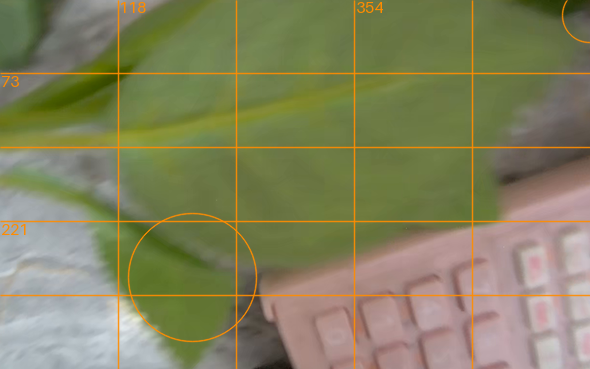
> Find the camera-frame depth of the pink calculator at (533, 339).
3.2 inches
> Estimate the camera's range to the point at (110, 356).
3.6 inches
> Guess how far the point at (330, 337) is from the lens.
3.1 inches
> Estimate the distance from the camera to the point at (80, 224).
3.2 inches
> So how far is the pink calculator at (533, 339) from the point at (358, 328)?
1.7 inches
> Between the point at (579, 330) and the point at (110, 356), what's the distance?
4.9 inches
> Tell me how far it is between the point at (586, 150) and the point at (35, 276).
5.8 inches
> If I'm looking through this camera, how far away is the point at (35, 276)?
3.3 inches
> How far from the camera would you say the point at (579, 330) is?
3.2 inches
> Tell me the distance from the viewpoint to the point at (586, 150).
3.4 inches
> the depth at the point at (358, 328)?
3.1 inches
